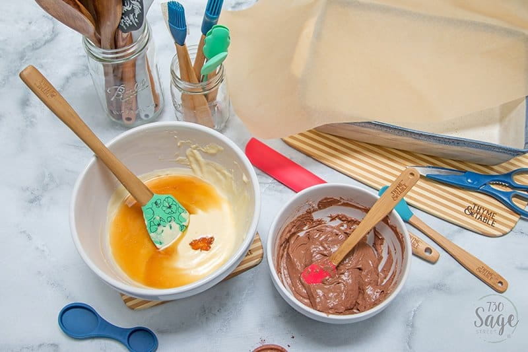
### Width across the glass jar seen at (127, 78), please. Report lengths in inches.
Roughly 3.3 inches.

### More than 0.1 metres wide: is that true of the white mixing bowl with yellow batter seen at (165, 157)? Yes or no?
yes

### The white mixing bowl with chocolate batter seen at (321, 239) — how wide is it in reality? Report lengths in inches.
6.9 inches, roughly.

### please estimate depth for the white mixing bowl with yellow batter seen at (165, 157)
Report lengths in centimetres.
Around 105.7 centimetres.

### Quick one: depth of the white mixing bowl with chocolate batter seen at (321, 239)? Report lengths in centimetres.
That's 104.9 centimetres.

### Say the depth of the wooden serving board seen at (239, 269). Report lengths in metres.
Depth: 1.031 metres.

